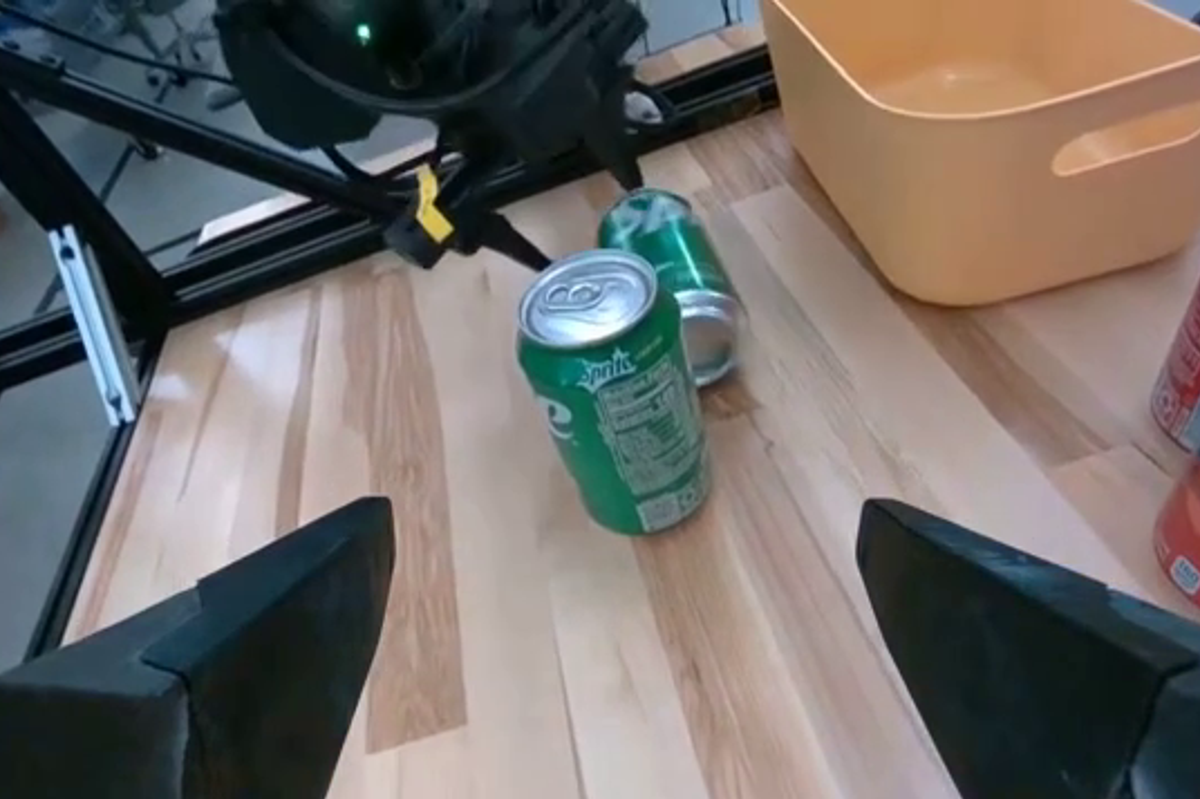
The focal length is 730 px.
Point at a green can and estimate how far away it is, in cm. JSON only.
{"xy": [601, 332], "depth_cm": 25.9}
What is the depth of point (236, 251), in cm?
62.6
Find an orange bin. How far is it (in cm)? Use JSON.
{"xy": [1024, 133], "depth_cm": 28.8}
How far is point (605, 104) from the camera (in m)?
0.40
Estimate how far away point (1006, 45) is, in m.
0.49
